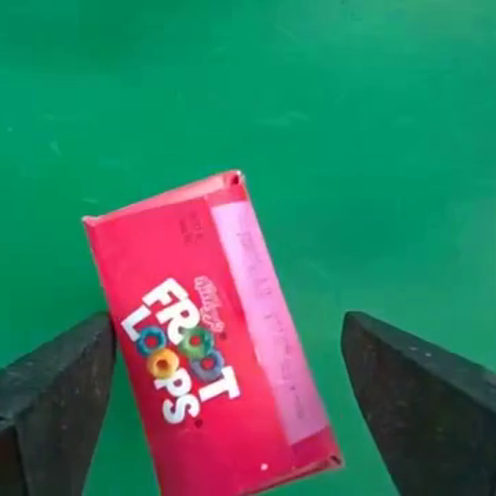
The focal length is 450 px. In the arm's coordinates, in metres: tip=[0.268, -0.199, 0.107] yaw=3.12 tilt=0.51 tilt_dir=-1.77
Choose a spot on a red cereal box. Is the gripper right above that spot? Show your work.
Red cereal box: at (207, 360)
Going straight down, the gripper lands at: (231, 329)
Offset right in the image ≈ -0.008 m
Offset up in the image ≈ -0.006 m
Image right, in the arm's axes = (cos(yaw), sin(yaw)) = (cos(3.12), sin(3.12)) = (-1.000, 0.022)
Image up, in the arm's axes = (-sin(yaw), cos(yaw)) = (-0.022, -1.000)
Move = offset right × image right + offset up × image up = -0.008 × (-1.000, 0.022) + (-0.006) × (-0.022, -1.000) = (0.008, 0.006) m
Target = tip + move = (0.268, -0.199) + (0.008, 0.006) = (0.276, -0.193) m
Length of the move = √(0.008² + 0.006²) = 0.010 m
Lined up (within 0.02 m)? 0.010 < 0.02, so yes
